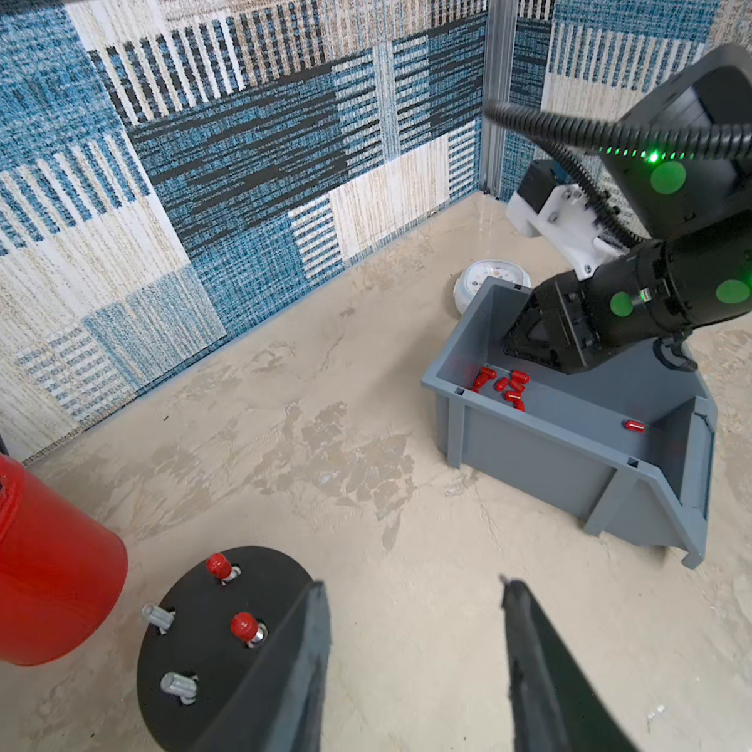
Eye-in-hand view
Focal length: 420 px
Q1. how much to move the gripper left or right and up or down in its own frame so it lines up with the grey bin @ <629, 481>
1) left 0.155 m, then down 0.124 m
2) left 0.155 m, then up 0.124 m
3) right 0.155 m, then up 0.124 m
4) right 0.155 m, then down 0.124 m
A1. 4

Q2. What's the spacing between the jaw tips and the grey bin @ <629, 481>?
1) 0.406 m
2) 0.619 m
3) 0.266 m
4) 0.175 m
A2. 3

